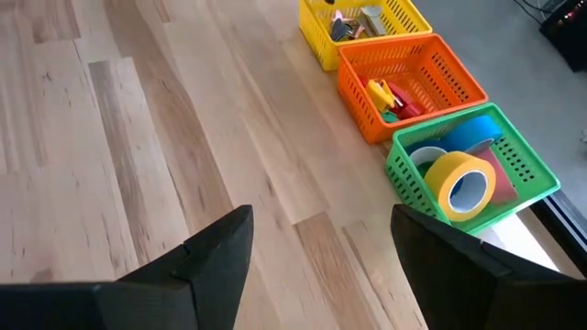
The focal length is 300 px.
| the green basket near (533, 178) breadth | 15 centimetres |
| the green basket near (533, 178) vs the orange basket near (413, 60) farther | the orange basket |
